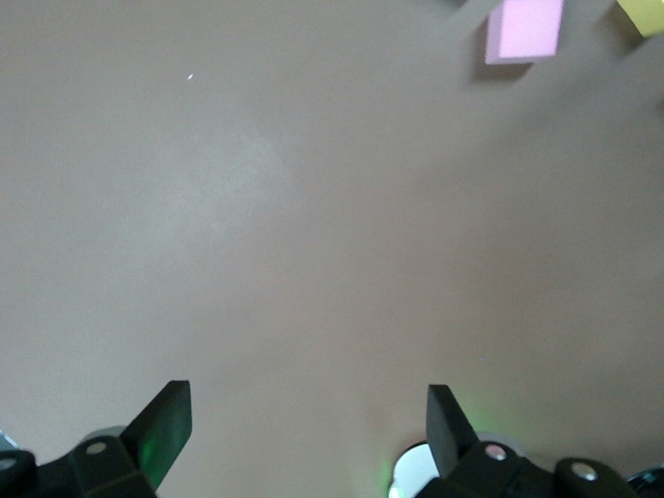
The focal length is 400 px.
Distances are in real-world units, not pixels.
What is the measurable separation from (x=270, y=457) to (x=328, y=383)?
0.202m

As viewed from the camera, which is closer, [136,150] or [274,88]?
[274,88]

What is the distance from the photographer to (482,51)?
51.7 cm

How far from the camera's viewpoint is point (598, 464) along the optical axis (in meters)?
0.098

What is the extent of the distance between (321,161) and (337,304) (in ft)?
0.739

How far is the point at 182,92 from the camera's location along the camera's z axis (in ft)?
1.833

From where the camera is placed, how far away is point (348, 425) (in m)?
0.716

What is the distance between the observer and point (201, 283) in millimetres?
649

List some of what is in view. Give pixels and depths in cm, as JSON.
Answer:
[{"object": "loose pink block", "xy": [526, 29], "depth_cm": 45.4}]

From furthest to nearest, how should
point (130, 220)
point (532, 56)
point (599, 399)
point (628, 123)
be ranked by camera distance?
point (599, 399) > point (130, 220) > point (628, 123) > point (532, 56)

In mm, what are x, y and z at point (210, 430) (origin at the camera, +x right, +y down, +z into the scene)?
(-232, 327, 741)

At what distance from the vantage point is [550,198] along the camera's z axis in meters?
0.568

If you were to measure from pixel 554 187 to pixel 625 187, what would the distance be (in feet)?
0.315

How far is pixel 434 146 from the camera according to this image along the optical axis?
1.830 ft

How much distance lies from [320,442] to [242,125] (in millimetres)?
561

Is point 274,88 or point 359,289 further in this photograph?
point 359,289

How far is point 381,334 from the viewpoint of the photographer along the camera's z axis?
2.148 ft

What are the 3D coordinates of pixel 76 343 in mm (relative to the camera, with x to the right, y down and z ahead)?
(-456, 159, 701)
